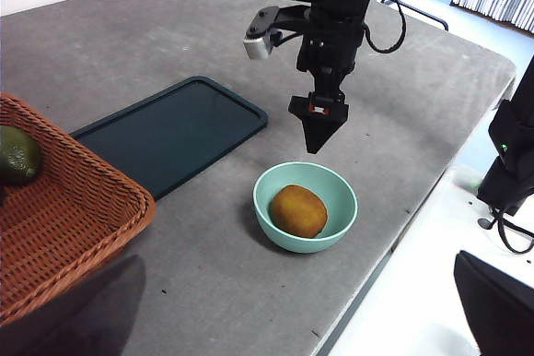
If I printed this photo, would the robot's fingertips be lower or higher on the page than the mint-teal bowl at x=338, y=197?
The robot's fingertips are lower in the photo.
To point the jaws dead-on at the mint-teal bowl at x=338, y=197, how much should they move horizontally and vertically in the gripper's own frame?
It's 4.4 cm right and 14.5 cm down in the gripper's frame.
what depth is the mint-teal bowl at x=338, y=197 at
Approximately 50.6 cm.
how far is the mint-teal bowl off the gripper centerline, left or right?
Roughly 4.4 cm right.
